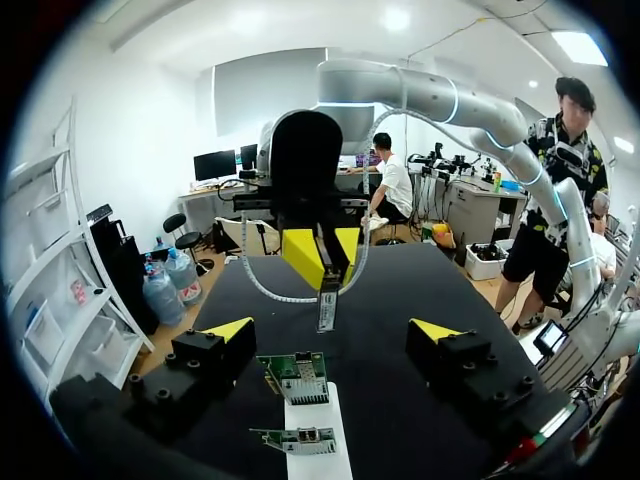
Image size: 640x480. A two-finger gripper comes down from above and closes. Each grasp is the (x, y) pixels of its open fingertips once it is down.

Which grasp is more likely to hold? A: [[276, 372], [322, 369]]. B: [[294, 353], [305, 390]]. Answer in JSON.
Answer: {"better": "B", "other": "too_narrow"}

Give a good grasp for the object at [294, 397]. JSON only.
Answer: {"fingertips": [[257, 367], [331, 375]]}

